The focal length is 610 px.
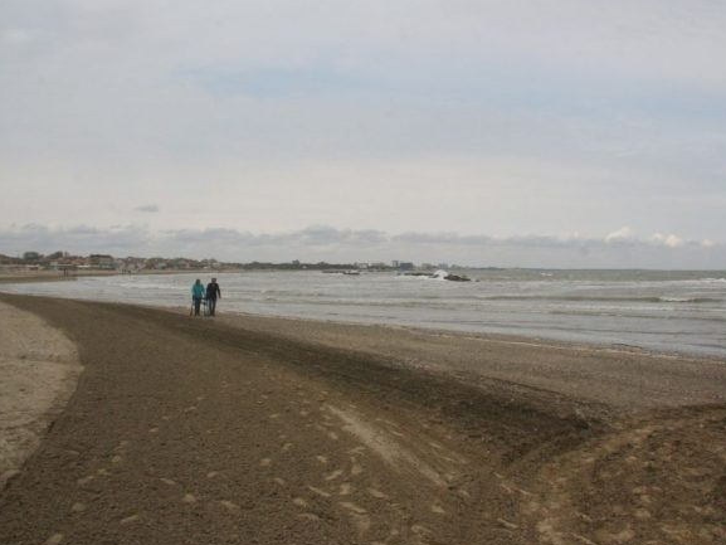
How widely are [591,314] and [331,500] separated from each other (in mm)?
26956

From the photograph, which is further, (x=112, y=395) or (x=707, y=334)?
(x=707, y=334)

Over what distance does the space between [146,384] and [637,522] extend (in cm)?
782

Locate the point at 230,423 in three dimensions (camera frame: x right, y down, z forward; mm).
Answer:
(-1648, 1910, 7903)

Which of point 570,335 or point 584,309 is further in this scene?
point 584,309

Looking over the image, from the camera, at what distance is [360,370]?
41.0 ft

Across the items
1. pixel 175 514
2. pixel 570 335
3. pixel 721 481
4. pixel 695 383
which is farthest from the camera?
pixel 570 335

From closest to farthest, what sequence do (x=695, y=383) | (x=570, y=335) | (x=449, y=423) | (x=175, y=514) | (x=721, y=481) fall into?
(x=175, y=514)
(x=721, y=481)
(x=449, y=423)
(x=695, y=383)
(x=570, y=335)

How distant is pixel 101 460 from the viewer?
6.37 m

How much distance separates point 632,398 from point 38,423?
28.9 ft

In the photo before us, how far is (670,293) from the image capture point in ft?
161

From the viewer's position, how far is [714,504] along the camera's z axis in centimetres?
550

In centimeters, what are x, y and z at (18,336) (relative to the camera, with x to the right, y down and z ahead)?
(-894, 168, 1684)

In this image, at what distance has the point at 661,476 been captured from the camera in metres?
6.24

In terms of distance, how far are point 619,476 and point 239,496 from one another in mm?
3863

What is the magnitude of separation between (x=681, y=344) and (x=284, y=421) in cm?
1465

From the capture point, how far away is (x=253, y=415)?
328 inches

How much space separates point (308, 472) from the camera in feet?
20.1

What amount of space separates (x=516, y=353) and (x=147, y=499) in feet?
38.8

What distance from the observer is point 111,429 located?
7.47 metres

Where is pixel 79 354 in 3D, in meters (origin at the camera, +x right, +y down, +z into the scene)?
(-6.07, 1.77, 13.81)

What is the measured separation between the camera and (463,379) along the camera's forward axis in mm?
11592

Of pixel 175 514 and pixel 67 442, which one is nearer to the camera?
pixel 175 514
